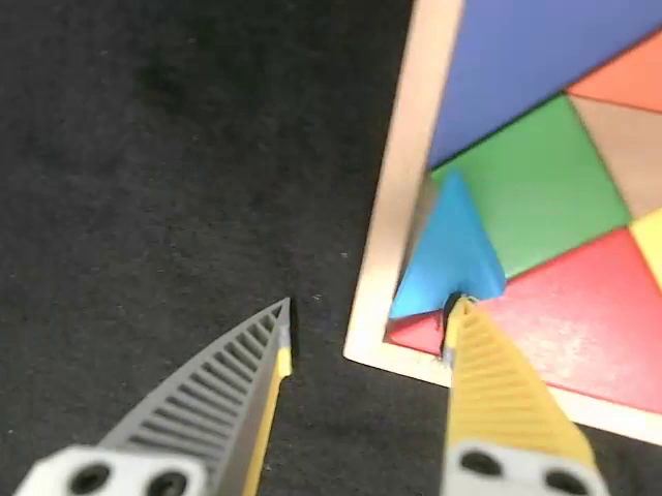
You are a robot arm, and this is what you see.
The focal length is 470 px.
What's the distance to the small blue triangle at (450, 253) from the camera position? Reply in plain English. Roughly 12.9 cm.
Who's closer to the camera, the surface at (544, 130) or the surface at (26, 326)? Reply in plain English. Should be the surface at (544, 130).
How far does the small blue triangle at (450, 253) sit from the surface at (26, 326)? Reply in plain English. ~16.0 cm
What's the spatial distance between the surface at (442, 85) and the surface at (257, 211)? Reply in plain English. Roughly 6.3 cm.
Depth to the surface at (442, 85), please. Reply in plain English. 11.8 cm, roughly.
